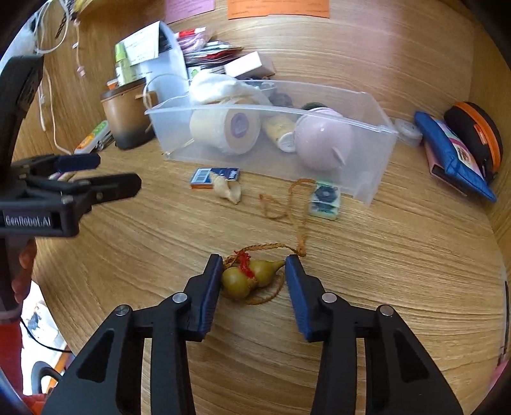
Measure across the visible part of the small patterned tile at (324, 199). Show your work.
Real span ≈ 2.5 cm
Opposite edges: (311, 197), (340, 203)
Span in pixels = √((340 - 311)² + (203 - 197)²) = 30 px
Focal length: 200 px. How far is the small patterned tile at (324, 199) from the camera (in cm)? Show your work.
Distance = focal length · real span / span in pixels = 200 · 2.5 / 30 = 16.7 cm
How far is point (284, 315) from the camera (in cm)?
10.6
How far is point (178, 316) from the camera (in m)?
0.07
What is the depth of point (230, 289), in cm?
10.5
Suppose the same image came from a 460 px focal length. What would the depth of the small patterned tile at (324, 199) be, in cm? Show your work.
Distance = focal length · real span / span in pixels = 460 · 2.5 / 30 = 38.3 cm
